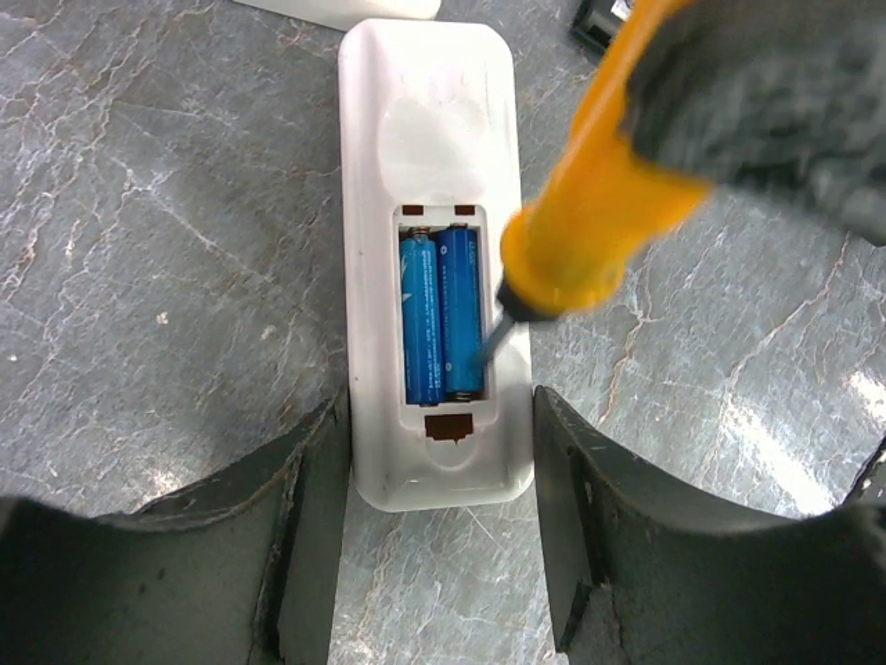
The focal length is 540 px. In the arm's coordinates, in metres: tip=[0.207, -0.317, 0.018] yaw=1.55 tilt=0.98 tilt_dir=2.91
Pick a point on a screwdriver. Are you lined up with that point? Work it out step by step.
Screwdriver: at (607, 200)
Spot straight below the gripper: (442, 404)
Offset right in the picture: about -0.012 m, after correcting for the viewing angle (in raw pixels, the point is right of the landing spot)
Offset up in the picture: about 0.025 m
Picture right, in the arm's axes = (cos(yaw), sin(yaw)) = (cos(1.55), sin(1.55)) = (0.021, 1.000)
Picture up, in the arm's axes = (-sin(yaw), cos(yaw)) = (-1.000, 0.021)
Move = offset right * picture right + offset up * picture up = -0.012 * (0.021, 1.000) + 0.025 * (-1.000, 0.021) = (-0.025, -0.011) m
Goal = tip + move = (0.207, -0.317) + (-0.025, -0.011) = (0.182, -0.328) m
Length of the move = sqrt((-0.025)^2 + (-0.011)^2) = 0.027 m
Lined up (within 0.02 m)? 0.027 >= 0.02, so no
